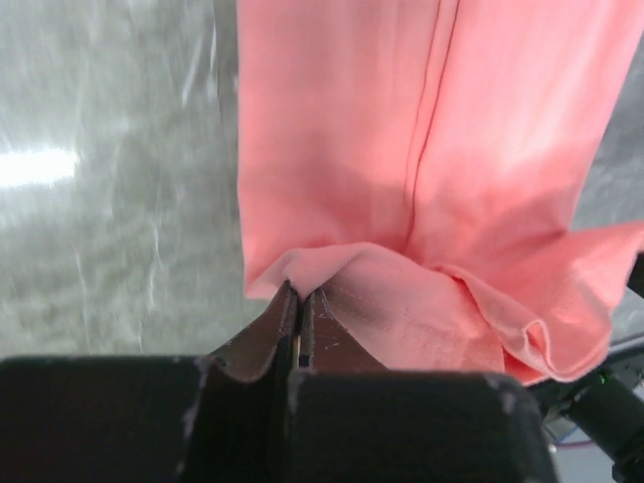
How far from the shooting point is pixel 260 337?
0.09m

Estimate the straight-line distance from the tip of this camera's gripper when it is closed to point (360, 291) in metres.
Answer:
0.03

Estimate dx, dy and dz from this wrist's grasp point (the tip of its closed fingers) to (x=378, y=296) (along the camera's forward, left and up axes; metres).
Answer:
(0.014, -0.030, -0.004)

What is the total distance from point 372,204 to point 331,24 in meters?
0.08

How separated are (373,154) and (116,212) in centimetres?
11.8

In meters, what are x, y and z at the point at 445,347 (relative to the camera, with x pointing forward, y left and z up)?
(0.168, -0.053, -0.044)

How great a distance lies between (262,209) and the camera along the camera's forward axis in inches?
6.97

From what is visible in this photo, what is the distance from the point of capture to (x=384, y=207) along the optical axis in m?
0.20

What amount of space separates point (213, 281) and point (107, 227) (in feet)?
0.18

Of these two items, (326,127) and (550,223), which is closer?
(326,127)

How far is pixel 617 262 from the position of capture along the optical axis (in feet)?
0.59

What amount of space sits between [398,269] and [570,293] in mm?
86

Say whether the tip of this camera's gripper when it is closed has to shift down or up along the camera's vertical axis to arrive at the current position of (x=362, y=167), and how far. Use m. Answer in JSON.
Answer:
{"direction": "up", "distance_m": 0.054}

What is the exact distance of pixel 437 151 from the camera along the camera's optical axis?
19.5 centimetres

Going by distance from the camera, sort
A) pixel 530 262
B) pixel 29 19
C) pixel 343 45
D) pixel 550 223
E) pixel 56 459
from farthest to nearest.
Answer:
pixel 550 223, pixel 530 262, pixel 343 45, pixel 29 19, pixel 56 459

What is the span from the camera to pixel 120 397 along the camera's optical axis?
31mm

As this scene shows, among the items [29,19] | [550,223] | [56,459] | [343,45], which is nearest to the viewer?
[56,459]

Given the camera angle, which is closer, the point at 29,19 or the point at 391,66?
the point at 29,19

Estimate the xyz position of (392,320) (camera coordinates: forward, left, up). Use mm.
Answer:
(164, -30, -32)

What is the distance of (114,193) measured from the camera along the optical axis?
16.3cm

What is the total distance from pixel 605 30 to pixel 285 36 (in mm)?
169

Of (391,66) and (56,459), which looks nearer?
(56,459)

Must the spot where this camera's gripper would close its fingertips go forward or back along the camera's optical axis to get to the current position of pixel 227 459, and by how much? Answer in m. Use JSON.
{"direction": "back", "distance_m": 0.103}

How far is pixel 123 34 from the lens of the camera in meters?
0.14

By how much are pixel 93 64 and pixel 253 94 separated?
0.06 meters

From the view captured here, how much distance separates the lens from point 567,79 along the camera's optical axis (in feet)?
0.68

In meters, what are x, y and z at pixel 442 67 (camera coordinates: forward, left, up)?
(0.177, -0.055, 0.080)
